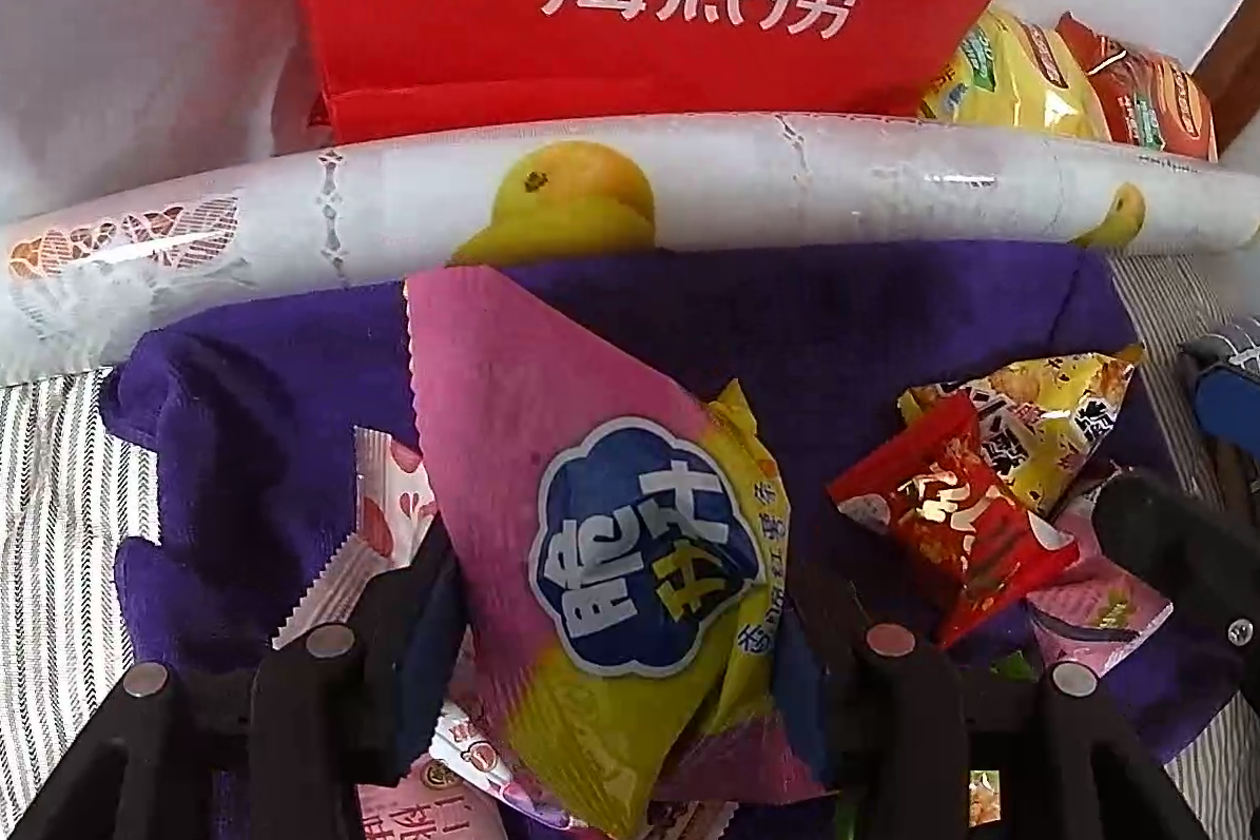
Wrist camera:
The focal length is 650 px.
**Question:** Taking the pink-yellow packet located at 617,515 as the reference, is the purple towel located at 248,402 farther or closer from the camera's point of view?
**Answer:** Farther.

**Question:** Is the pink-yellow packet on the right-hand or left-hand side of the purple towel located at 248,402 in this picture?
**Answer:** Right.

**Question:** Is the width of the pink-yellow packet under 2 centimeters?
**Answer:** No.

